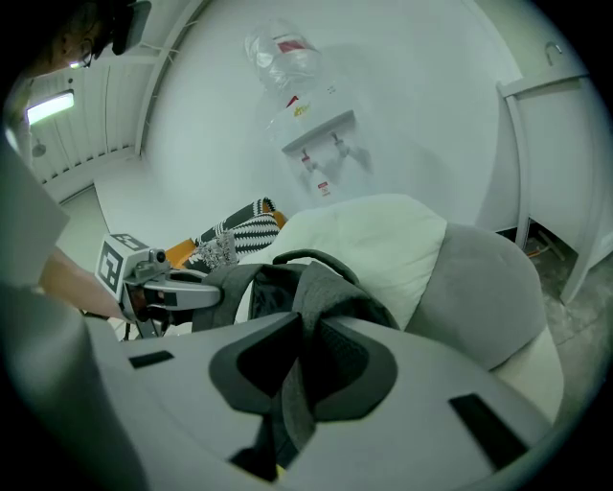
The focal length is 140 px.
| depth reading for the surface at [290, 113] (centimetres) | 35 |
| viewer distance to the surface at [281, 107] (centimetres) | 60 |
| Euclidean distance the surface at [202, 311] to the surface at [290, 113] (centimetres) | 53 |
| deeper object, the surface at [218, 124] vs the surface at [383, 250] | surface at [218, 124] |
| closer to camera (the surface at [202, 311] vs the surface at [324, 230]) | surface at [202, 311] |
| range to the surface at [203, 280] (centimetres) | 19 |
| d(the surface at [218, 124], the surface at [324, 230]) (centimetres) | 115 |
